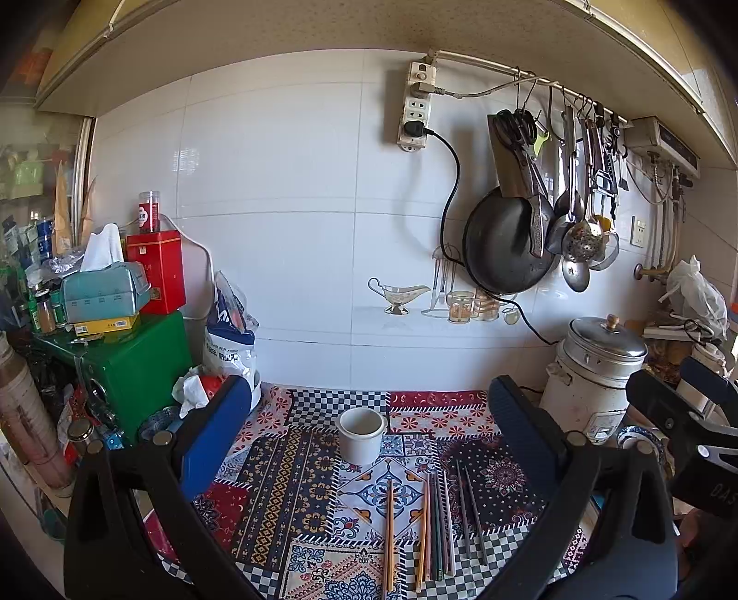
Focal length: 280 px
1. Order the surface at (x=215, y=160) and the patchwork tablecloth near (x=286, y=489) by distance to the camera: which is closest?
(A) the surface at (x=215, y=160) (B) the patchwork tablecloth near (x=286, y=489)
B
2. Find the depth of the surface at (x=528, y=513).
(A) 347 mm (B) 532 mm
A
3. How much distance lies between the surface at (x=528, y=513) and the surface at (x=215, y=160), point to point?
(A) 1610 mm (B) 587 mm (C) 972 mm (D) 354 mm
C
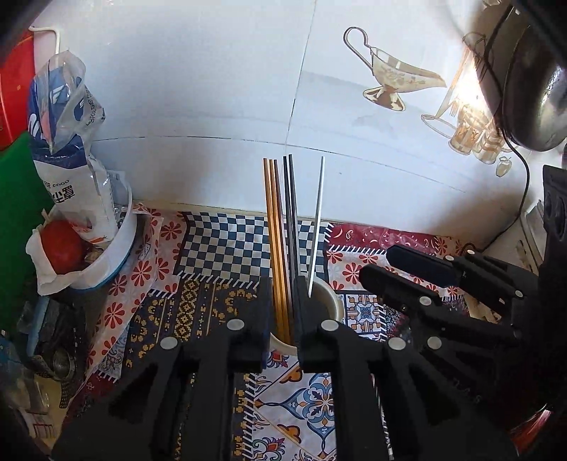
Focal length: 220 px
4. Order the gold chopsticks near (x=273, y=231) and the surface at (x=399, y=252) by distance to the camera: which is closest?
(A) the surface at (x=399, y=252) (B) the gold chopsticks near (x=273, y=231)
A
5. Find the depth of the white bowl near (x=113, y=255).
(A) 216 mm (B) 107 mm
A
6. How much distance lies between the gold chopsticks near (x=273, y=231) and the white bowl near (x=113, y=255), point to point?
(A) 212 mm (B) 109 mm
A
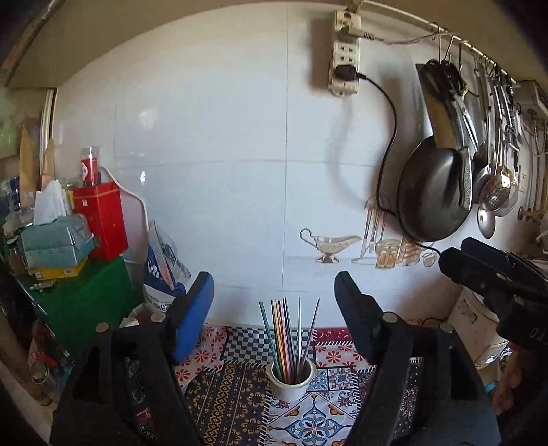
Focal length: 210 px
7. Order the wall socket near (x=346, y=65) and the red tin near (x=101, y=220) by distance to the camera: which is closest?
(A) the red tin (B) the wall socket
B
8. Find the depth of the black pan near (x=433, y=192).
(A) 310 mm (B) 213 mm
A
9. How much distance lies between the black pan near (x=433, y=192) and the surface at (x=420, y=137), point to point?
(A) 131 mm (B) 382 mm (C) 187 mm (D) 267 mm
A
